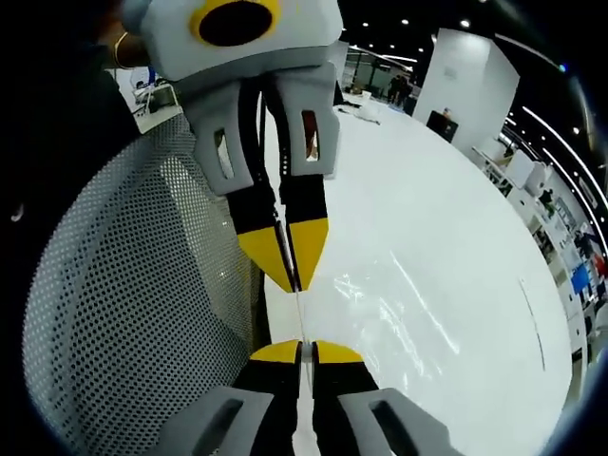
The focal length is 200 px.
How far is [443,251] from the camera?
0.915 ft

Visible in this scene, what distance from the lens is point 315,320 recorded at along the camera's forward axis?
0.615 ft

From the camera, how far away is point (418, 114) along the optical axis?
2.000 meters

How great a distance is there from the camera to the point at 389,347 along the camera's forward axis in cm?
17.7

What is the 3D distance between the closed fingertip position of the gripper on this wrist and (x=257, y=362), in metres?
0.062

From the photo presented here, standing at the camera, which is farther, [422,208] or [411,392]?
[422,208]

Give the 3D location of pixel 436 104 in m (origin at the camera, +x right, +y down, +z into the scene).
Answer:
(1.661, -1.755, 1.665)

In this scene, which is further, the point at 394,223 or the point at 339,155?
the point at 339,155

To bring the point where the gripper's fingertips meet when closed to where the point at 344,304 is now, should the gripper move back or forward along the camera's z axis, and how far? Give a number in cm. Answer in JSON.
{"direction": "forward", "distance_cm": 7.5}

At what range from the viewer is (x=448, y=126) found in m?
1.585

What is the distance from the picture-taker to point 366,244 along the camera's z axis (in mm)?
260

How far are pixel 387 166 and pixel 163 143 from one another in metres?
0.449

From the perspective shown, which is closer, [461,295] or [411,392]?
[411,392]

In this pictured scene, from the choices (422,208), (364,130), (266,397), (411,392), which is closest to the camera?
(266,397)

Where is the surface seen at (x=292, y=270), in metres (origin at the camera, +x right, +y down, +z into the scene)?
(-0.008, 0.017, 0.119)

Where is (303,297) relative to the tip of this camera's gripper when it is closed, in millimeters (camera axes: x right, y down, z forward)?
(-13, 1, 73)

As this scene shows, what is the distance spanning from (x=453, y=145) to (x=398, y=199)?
93.61 inches

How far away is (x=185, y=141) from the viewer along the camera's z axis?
0.159 meters

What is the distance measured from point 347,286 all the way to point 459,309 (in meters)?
0.179

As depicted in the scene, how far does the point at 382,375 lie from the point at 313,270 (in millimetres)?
143

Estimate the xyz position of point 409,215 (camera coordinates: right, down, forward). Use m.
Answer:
(0.186, -0.049, 0.321)

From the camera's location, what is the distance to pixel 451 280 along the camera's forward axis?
0.243m

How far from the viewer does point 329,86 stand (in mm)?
77

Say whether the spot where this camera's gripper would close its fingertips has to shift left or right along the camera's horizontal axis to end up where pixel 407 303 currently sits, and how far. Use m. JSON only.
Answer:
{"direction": "right", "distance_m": 0.111}

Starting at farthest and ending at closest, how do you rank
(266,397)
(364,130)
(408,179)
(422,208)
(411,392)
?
(364,130), (408,179), (422,208), (411,392), (266,397)

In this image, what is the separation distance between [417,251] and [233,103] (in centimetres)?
29.2

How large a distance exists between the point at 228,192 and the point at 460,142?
104.97 inches
